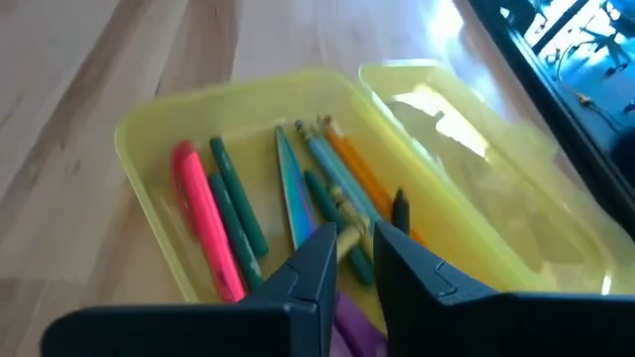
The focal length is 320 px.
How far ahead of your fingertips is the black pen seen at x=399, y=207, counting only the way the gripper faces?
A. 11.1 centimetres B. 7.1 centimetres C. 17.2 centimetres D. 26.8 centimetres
B
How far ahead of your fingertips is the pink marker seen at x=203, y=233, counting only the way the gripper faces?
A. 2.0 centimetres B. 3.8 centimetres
B
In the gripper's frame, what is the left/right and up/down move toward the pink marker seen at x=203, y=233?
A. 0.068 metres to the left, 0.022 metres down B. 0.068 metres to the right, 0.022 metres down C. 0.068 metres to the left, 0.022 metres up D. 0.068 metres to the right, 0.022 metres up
A
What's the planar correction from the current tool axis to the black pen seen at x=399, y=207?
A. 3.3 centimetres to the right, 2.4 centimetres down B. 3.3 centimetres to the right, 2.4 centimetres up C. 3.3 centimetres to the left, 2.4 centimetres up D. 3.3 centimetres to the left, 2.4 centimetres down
A
